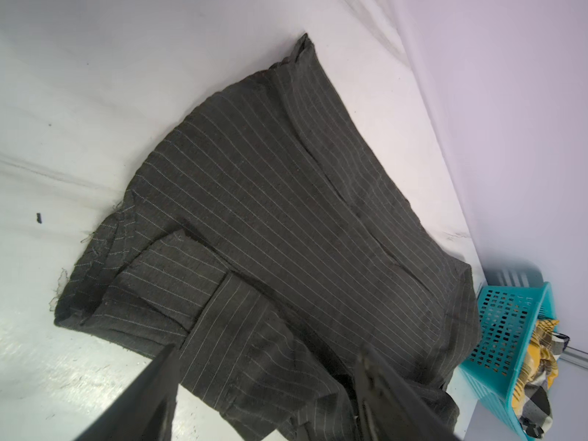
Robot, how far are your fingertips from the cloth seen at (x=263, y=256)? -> 171mm
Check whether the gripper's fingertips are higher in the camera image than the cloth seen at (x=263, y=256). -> no
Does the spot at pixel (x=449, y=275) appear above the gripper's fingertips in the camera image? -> yes
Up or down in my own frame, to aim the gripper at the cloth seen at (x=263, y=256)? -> down
